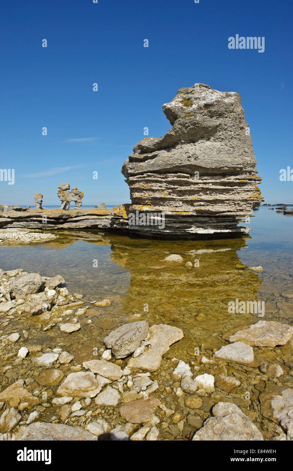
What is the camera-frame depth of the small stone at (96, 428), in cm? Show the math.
Opposite edges: (88, 430), (108, 422)
Real span across the view ~ 26.5 cm
Span in pixels = sqrt((108 - 88)**2 + (430 - 422)**2) = 22 px
Focal length ~ 220 px
Depth = focal length * real span / span in pixels = 220 * 26.5 / 22 = 265.0 cm
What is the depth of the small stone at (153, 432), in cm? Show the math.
Opposite edges: (153, 426), (153, 440)
Real span across the view ~ 17.1 cm
Span in pixels = 440 - 426 = 14 px
Depth = focal length * real span / span in pixels = 220 * 17.1 / 14 = 268.7 cm
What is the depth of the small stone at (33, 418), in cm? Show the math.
Opposite edges: (26, 422), (39, 412)
Real span across the view ~ 22.2 cm
Span in pixels = sqrt((39 - 26)**2 + (422 - 412)**2) = 16 px
Depth = focal length * real span / span in pixels = 220 * 22.2 / 16 = 305.2 cm
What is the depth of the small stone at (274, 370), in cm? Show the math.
Opposite edges: (266, 372), (283, 372)
Real span across the view ~ 30.1 cm
Span in pixels = 283 - 266 = 17 px
Depth = focal length * real span / span in pixels = 220 * 30.1 / 17 = 389.5 cm
